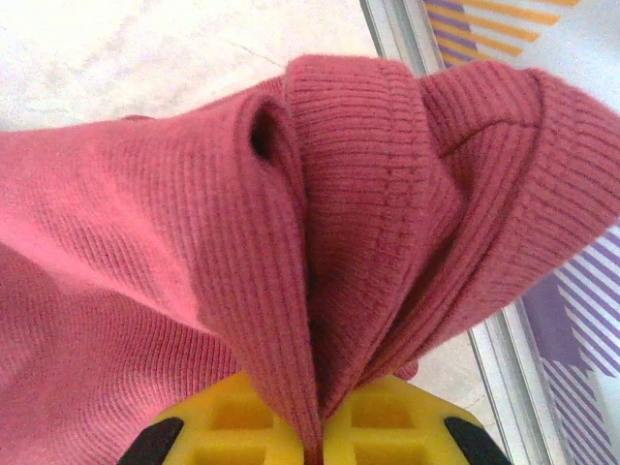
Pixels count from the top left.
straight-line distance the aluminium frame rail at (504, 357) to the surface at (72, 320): 211 mm
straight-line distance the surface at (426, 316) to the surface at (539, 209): 24 mm
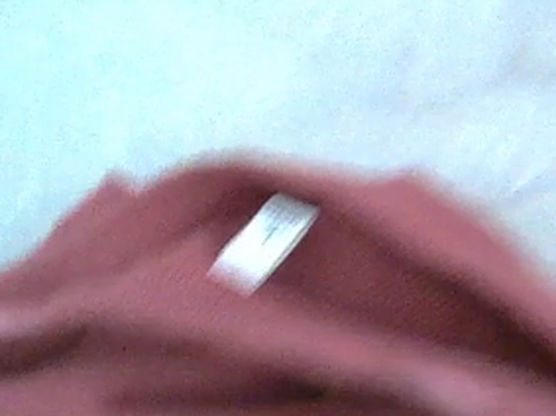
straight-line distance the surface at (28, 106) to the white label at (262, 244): 116 mm
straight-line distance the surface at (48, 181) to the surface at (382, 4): 108 mm
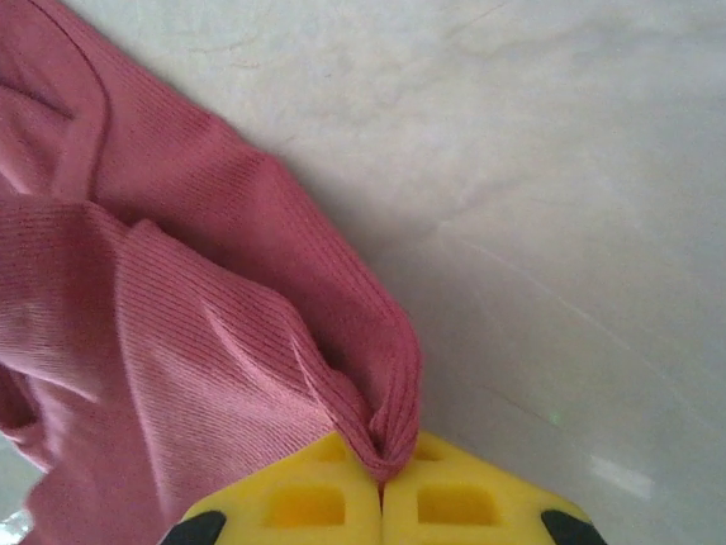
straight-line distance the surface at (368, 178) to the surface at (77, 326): 115 mm
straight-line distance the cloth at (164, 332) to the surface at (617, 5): 137 mm
